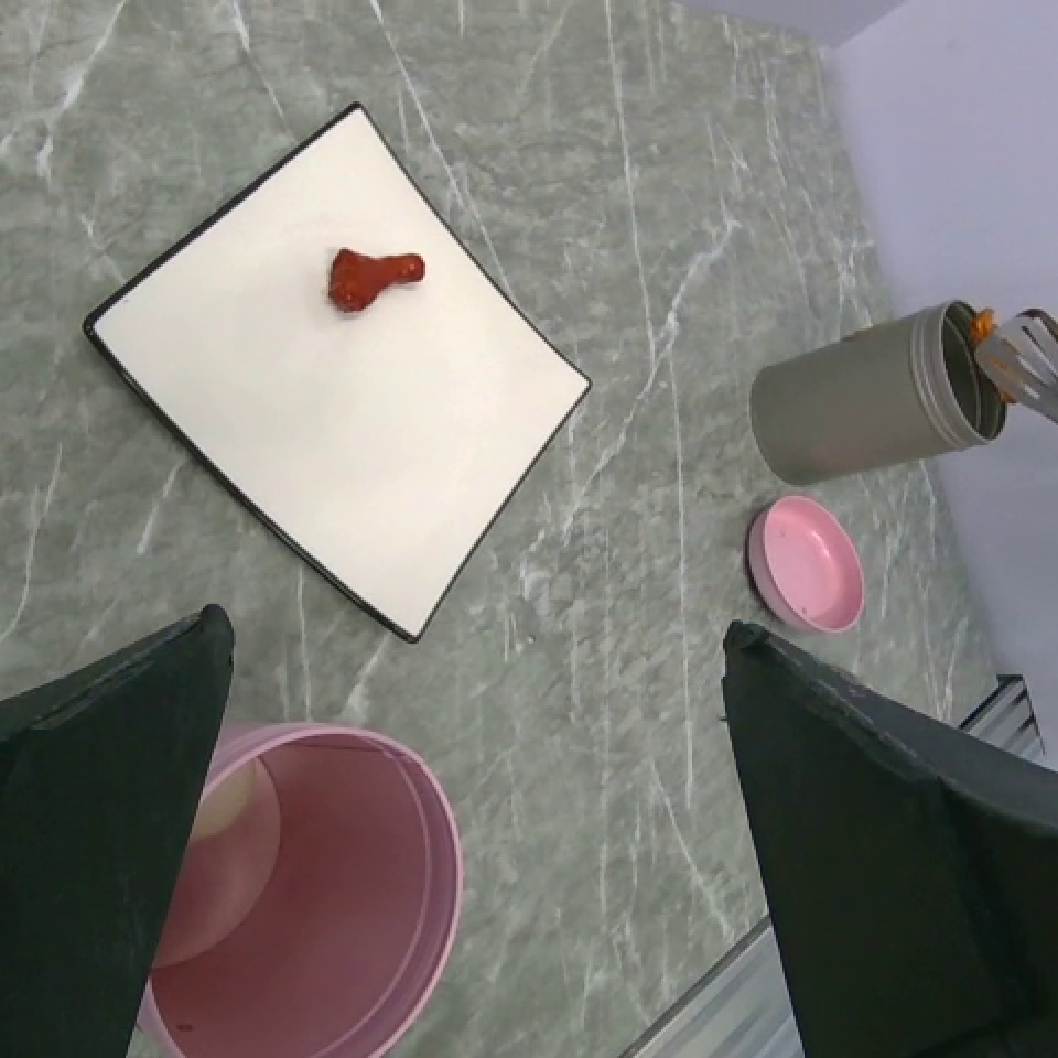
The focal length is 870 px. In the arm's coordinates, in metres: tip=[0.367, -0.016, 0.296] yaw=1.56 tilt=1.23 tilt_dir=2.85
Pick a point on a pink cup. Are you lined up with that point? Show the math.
Pink cup: at (322, 970)
Where the gripper would land if it went straight down: (98, 704)
Gap right in the image ≈ 0.068 m
Gap up in the image ≈ -0.097 m
Image right, in the arm's axes = (cos(yaw), sin(yaw)) = (cos(1.56), sin(1.56)) = (0.011, 1.000)
Image up, in the arm's axes = (-sin(yaw), cos(yaw)) = (-1.000, 0.011)
Move = gap right × image right + gap up × image up = 0.068 × (0.011, 1.000) + (-0.097) × (-1.000, 0.011) = (0.098, 0.067) m
New position = tip + move = (0.367, -0.016) + (0.098, 0.067) = (0.465, 0.051) m
Length of the move = √(0.098² + 0.067²) = 0.119 m
Lined up (within 0.02 m)? 0.119 ≥ 0.02, so no
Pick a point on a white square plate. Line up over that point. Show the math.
White square plate: at (375, 435)
Where the gripper would land if it went straight down: (98, 704)
Gap right in the image ≈ 0.118 m
Gap up in the image ≈ 0.146 m
Image right, in the arm's axes = (cos(yaw), sin(yaw)) = (cos(1.56), sin(1.56)) = (0.011, 1.000)
Image up, in the arm's axes = (-sin(yaw), cos(yaw)) = (-1.000, 0.011)
Move = gap right × image right + gap up × image up = 0.118 × (0.011, 1.000) + 0.146 × (-1.000, 0.011) = (-0.145, 0.120) m
New position = tip + move = (0.367, -0.016) + (-0.145, 0.120) = (0.222, 0.104) m
Length of the move = √((-0.145)² + 0.120²) = 0.188 m
Lined up already (within 0.02 m)? 0.188 ≥ 0.02, so no
